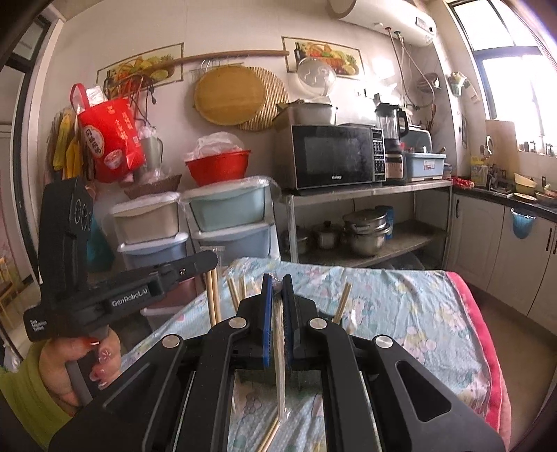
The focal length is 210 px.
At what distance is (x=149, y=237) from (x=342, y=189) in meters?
0.827

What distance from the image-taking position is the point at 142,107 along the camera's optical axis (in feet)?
2.776

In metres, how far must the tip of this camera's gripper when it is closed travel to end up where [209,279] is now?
0.081

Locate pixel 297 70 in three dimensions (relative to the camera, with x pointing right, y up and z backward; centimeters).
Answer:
(12.7, 93.5, -100.3)

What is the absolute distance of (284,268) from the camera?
715mm

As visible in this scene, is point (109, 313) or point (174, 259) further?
point (174, 259)

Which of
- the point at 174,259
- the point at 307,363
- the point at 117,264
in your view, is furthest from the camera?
the point at 117,264

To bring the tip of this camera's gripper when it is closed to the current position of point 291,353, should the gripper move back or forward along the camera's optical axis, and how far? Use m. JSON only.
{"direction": "back", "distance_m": 0.062}

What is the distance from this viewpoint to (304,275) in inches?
26.05

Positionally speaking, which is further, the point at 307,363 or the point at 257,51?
the point at 257,51

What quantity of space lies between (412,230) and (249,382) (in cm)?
139.3

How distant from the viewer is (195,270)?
165mm

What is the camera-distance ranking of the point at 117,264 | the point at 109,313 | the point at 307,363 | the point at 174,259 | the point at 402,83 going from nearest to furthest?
the point at 307,363 < the point at 109,313 < the point at 174,259 < the point at 117,264 < the point at 402,83

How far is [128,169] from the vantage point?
78.9cm

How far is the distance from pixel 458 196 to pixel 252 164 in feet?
4.359

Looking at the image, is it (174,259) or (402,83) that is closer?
(174,259)

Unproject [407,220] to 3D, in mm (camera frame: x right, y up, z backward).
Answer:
(1036, 63, -1459)

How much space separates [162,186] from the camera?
0.758 metres

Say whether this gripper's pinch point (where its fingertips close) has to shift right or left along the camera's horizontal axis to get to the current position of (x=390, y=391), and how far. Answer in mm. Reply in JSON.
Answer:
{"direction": "right", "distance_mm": 33}

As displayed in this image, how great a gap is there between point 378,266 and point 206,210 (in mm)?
923

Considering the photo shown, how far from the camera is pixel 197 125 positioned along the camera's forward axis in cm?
96.2

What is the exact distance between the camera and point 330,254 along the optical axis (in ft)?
3.545

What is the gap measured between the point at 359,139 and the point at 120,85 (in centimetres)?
131.7

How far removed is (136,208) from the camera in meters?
0.691

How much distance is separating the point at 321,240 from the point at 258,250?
0.420 meters

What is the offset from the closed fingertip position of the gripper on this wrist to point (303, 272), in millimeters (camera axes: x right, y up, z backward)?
(86, -106, -548)

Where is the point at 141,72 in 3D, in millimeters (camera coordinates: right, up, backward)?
(-755, 873, -772)
